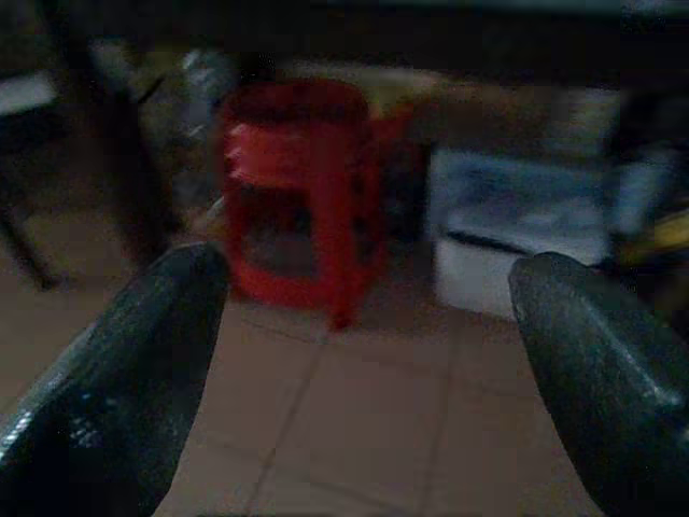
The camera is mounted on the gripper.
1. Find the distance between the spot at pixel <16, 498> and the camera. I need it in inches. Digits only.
2
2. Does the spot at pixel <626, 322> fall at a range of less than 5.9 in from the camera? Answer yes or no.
Yes.
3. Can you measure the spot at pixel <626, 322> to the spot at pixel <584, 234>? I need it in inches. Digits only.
34
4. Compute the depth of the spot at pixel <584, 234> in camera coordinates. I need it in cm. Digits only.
82
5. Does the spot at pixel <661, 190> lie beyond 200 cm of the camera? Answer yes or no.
No.
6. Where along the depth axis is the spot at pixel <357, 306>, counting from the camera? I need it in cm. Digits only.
103
